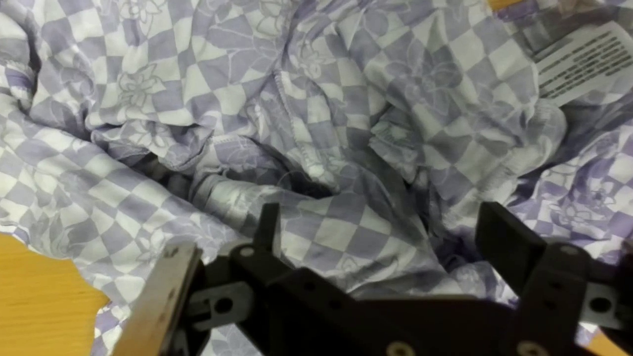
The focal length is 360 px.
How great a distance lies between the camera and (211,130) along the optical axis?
0.650 feet

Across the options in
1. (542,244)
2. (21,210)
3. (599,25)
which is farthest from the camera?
(21,210)

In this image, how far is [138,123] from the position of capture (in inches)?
7.15

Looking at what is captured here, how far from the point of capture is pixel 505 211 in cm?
14.5

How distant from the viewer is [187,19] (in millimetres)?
184

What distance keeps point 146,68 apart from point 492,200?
0.589 ft

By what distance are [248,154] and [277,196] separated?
39 millimetres

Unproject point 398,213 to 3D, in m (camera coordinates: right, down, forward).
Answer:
(0.041, 0.017, 0.185)

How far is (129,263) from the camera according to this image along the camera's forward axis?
18.6 centimetres

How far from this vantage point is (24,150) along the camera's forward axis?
0.18 meters

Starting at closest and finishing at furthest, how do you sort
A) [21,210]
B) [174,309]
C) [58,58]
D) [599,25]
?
[174,309]
[599,25]
[58,58]
[21,210]

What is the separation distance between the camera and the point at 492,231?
0.15 m

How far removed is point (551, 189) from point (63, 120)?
251 mm

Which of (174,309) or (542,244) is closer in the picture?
(174,309)

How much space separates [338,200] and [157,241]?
93mm

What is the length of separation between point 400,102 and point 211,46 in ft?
0.32

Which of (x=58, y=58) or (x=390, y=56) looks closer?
(x=390, y=56)

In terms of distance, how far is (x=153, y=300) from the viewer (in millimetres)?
92

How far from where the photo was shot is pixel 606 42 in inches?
6.19

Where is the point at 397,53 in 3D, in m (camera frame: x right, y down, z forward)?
(0.035, -0.056, 0.161)

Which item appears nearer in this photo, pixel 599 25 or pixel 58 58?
pixel 599 25

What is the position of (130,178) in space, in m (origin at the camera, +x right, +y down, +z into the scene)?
(-0.095, -0.001, 0.185)

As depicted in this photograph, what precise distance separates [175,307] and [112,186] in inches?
4.70
